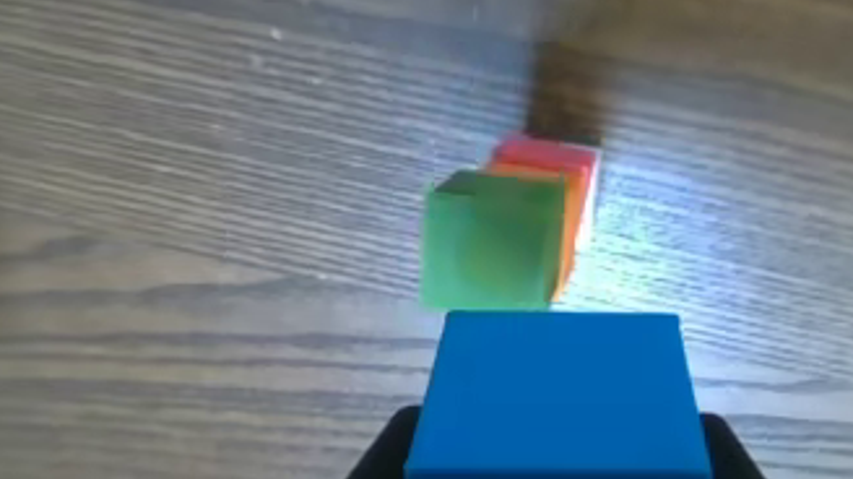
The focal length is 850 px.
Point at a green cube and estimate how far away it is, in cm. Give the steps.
Pixel: (492, 235)
Edges: (422, 240), (563, 240)
Size in the image = 563 − 422 = 141 px
True size ≈ 2.9 cm
Distance from the camera = focal length × true size / size in the image = 850 × 2.9 / 141 = 17.5 cm
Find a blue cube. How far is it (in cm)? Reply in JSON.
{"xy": [555, 472], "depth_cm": 7.2}
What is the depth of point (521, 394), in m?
0.081
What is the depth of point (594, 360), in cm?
8.7
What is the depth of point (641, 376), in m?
0.084
